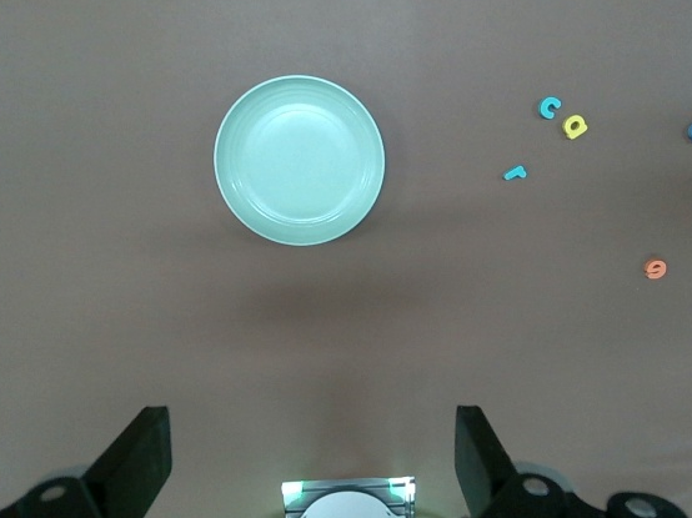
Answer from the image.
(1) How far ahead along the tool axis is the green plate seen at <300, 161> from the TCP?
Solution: Roughly 43.1 cm
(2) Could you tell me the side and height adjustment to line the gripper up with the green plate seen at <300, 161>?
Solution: 4.4 cm left; 11.2 cm up
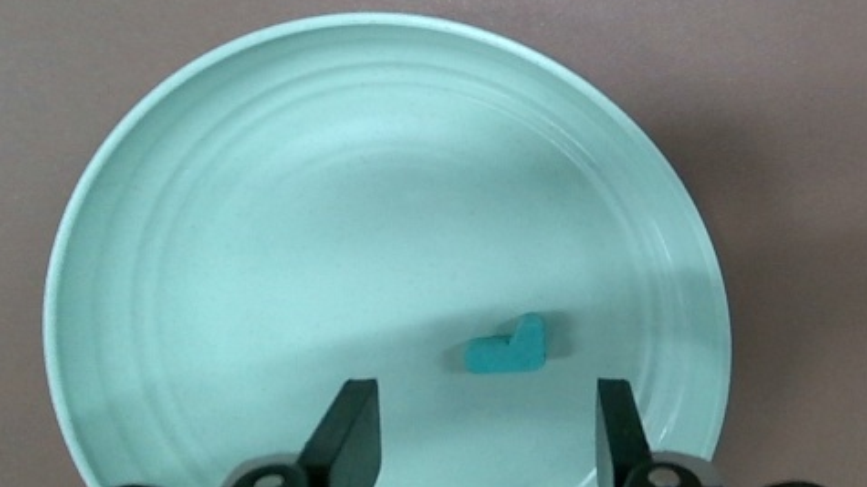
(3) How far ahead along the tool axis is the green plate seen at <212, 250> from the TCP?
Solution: Roughly 5.9 cm
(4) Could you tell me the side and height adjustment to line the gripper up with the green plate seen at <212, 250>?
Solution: 8.9 cm left; 2.5 cm up
